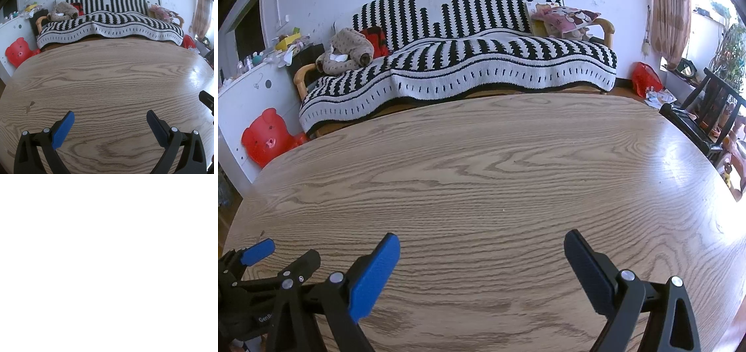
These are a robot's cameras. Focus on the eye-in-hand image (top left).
Depth order question: does the black-and-white striped blanket at (109,24) come after the wooden table at (109,79) going away from the camera?
Answer:
Yes
For this image, determine the depth of the spot at (175,95).
Answer:
The spot at (175,95) sits about 16.6 centimetres away.
The spot at (139,59) vs the spot at (150,23): is the first one farther from the camera?
Answer:
No
What's the camera depth reading for the spot at (123,66)?
Answer:
Looks like 22.8 centimetres.
Tell me the distance from the camera to the spot at (135,90).
Answer:
Approximately 18.2 centimetres.
distance from camera to the spot at (151,70)?
Answer:
The camera is 21.7 centimetres from the spot at (151,70).
